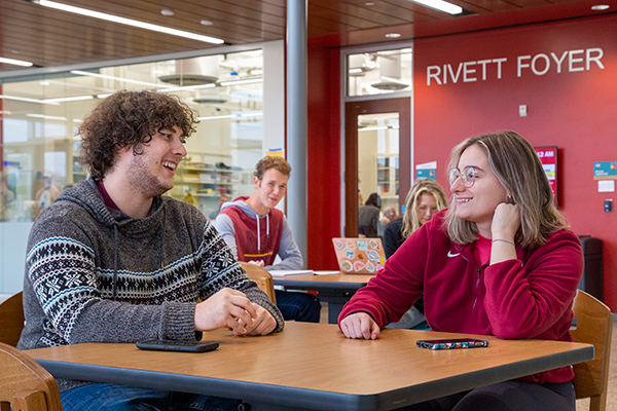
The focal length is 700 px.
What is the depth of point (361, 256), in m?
4.344
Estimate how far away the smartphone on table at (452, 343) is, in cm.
166.1
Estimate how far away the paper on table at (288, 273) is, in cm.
432.8
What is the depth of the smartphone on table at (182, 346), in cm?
161.5
